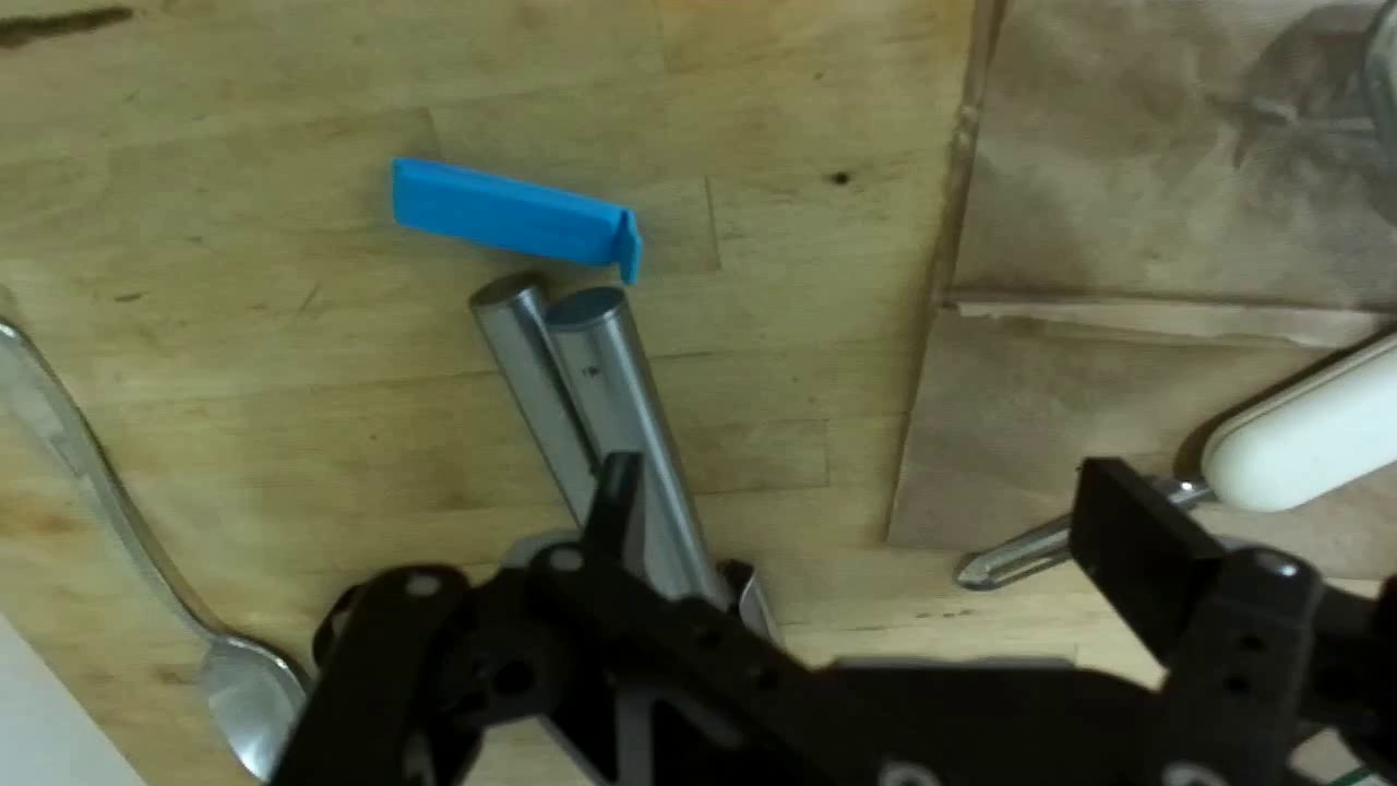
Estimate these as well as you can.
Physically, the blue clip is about 0.060 meters in length.
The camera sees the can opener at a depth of 0.183 meters.
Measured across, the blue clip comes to 0.016 meters.
